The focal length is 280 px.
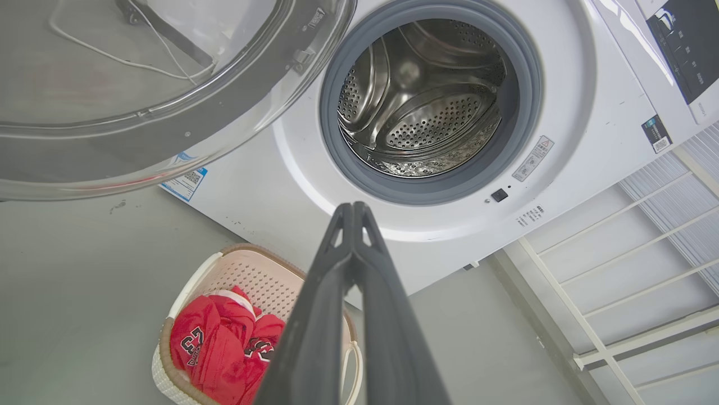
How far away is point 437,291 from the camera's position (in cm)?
109.2

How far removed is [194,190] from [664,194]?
80.11 inches

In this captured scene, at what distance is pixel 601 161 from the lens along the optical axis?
0.430 m

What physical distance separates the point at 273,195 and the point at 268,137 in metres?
0.123

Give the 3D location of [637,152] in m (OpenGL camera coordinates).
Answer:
(0.441, 0.068, -0.416)

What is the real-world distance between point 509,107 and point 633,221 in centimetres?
160.7

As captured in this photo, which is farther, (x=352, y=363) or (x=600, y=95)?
(x=352, y=363)

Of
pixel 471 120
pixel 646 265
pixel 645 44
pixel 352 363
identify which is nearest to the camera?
pixel 645 44

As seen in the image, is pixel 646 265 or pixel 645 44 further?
pixel 646 265

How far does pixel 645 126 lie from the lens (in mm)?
395

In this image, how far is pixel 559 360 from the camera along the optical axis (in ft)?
4.811

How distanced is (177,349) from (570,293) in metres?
1.991

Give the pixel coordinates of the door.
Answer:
[141, 139]

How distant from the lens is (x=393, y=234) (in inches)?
22.65

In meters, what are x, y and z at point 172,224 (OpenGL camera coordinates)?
(-0.385, -0.061, -0.567)

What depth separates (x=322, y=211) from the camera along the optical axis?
55.0cm

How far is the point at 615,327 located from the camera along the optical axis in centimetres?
144.7

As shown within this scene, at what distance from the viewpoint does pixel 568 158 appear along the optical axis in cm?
43.5
